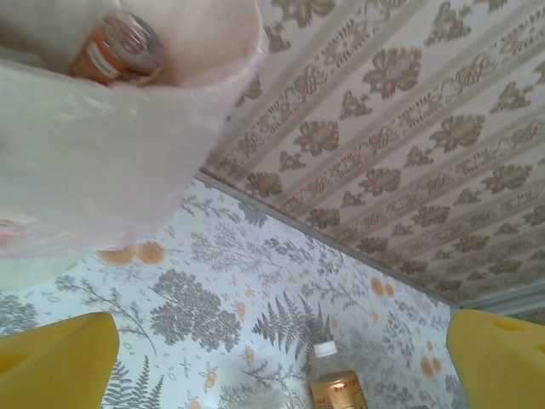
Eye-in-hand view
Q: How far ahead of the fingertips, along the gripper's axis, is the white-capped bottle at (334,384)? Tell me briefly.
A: Looks like 199 millimeters.
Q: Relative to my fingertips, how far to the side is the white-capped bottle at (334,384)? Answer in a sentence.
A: That's 70 millimeters to the right.
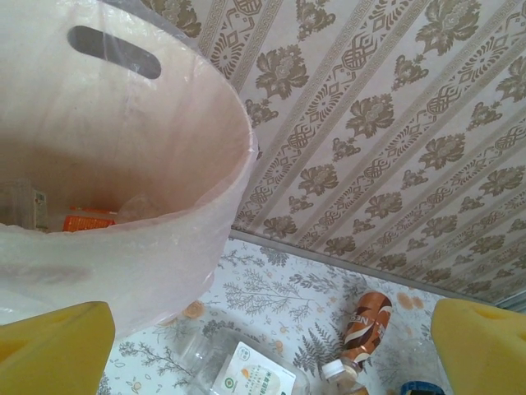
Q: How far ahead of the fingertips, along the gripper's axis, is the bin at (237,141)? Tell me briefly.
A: Looks like 202 millimeters.
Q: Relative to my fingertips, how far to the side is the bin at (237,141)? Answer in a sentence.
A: That's 27 millimeters to the left.
